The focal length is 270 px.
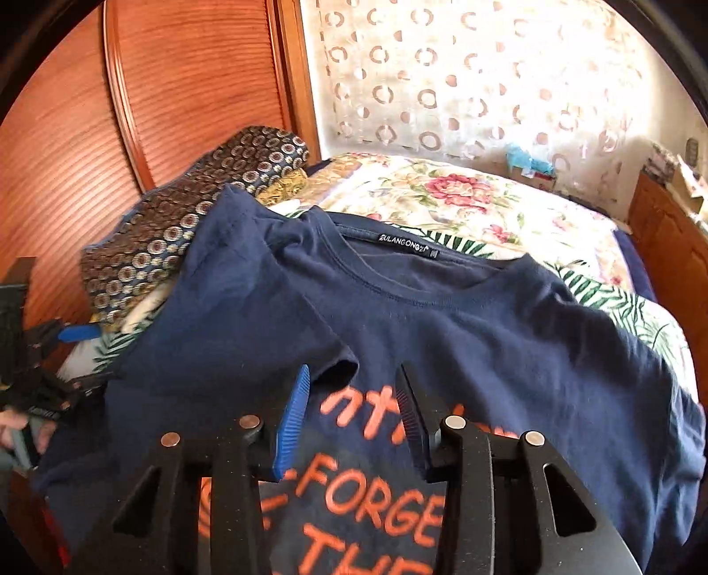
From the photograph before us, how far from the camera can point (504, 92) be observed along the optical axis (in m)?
1.099

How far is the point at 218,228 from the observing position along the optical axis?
0.248 metres

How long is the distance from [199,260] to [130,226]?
15.6 cm

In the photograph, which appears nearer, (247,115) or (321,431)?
(321,431)

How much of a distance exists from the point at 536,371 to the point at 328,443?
148 millimetres

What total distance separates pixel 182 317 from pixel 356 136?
196.7cm

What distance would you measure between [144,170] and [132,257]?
2.036 feet

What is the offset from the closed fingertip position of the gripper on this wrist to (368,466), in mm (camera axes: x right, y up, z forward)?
(10, -55, 11)

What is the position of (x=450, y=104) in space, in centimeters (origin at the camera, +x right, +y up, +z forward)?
(62.0, 123.0, 131.9)

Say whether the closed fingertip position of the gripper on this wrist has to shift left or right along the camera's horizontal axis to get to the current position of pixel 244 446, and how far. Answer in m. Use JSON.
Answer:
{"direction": "left", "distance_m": 0.029}

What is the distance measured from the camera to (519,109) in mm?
1124

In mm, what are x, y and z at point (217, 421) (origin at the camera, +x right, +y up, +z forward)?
(-88, -77, 161)

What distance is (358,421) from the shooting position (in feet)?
0.526

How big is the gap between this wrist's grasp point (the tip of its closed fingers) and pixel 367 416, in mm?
46

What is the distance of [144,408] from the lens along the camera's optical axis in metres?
0.165

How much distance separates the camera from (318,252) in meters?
0.278

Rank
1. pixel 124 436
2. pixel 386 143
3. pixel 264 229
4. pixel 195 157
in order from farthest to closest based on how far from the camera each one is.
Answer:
pixel 386 143 > pixel 195 157 > pixel 264 229 > pixel 124 436

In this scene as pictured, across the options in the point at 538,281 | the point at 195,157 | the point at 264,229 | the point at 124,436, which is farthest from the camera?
the point at 195,157

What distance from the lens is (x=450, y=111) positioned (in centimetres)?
135.0

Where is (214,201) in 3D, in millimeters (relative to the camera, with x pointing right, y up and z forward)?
(-143, 111, 260)

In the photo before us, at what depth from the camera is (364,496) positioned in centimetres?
12.7

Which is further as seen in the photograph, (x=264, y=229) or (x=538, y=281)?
(x=264, y=229)

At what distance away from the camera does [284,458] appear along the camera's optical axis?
0.070 m

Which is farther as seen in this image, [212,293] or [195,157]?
[195,157]

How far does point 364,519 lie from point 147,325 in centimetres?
27.6

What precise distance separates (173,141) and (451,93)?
5.044ft

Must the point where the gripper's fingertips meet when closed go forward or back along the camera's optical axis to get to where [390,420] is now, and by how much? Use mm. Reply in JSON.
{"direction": "forward", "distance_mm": 29}
